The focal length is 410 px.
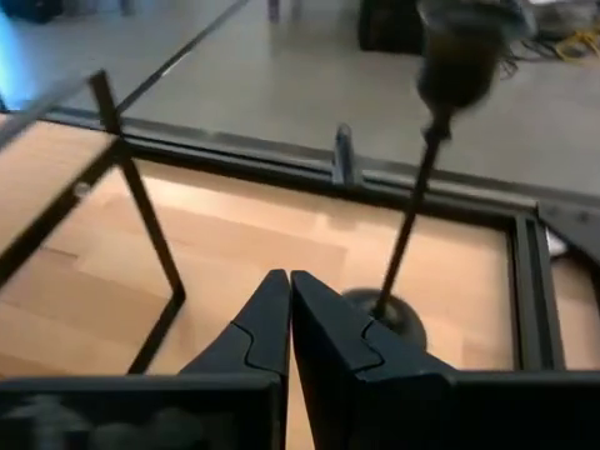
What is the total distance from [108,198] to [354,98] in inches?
74.65

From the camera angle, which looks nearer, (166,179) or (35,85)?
(166,179)

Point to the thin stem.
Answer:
[408, 225]

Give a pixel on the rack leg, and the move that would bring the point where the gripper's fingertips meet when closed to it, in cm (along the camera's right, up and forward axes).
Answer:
[148,214], offset (-8.8, 2.4, 12.0)

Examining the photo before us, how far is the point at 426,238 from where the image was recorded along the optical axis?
33.8cm

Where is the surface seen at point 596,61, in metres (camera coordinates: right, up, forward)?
(1.562, 0.863, 2.303)

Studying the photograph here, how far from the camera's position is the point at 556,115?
6.443ft

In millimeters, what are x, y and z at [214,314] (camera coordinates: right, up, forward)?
(-62, -64, 287)

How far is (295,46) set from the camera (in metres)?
2.502

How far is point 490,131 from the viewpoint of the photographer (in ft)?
6.191

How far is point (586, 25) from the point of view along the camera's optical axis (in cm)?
251.6

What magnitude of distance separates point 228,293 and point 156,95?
2.107 meters

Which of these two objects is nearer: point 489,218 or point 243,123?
point 489,218

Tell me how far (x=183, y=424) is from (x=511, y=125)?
2.159m

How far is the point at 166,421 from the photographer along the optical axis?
3.3 cm

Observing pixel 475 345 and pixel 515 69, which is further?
pixel 515 69

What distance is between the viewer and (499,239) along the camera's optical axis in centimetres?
33.6

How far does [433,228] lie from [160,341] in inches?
9.05

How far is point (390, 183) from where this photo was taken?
35.5 cm
